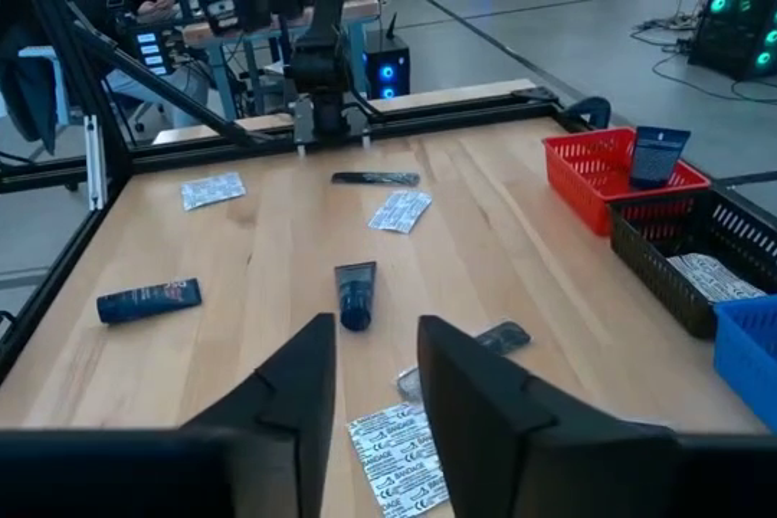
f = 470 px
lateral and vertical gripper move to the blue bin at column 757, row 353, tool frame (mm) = 272 to the right, 115 down
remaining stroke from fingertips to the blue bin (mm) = 174
